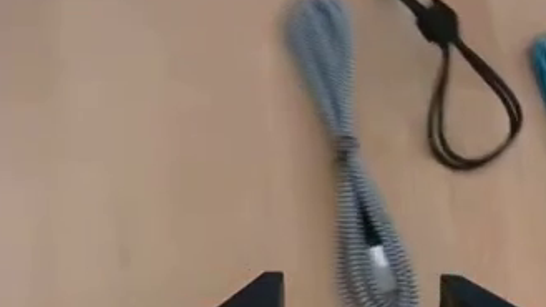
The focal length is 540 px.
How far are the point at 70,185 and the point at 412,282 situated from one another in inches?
6.23

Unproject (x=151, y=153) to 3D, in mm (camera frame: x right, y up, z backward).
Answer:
(-54, -1, -245)

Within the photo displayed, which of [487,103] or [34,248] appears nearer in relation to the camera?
[34,248]

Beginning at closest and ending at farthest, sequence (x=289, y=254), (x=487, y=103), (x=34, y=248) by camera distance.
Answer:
(x=34, y=248) < (x=289, y=254) < (x=487, y=103)

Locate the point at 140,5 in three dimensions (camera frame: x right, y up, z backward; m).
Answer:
(-0.062, 0.069, -0.267)

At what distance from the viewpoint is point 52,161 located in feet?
0.772

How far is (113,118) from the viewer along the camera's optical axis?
0.247 m

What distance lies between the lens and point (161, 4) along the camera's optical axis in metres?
0.269

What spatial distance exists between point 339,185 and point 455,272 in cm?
7.3

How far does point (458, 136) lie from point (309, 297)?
11.9 cm

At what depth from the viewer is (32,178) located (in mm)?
231

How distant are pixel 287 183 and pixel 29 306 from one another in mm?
121

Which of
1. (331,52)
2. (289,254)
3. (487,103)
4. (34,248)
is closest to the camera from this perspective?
(34,248)

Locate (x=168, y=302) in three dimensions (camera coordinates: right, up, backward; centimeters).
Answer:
(-4.4, -6.4, -22.7)

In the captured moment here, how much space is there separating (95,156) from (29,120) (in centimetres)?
3.1

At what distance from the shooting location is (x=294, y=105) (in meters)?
0.268

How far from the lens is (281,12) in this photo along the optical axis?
0.282 metres

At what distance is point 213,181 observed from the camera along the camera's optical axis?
0.247 metres

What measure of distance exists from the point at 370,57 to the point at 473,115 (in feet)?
0.213

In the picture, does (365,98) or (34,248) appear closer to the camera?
(34,248)

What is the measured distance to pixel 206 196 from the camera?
9.63 inches

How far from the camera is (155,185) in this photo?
0.792 feet

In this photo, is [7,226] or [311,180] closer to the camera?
[7,226]
